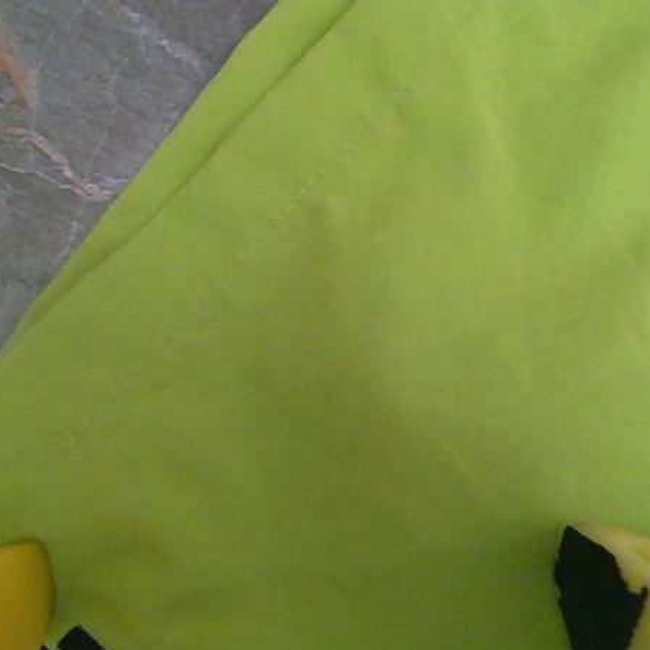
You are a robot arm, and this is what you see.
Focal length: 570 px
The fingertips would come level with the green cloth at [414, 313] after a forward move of 3.6 centimeters.
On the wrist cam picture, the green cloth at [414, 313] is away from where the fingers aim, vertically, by 2.9 centimeters up.
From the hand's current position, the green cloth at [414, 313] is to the right.
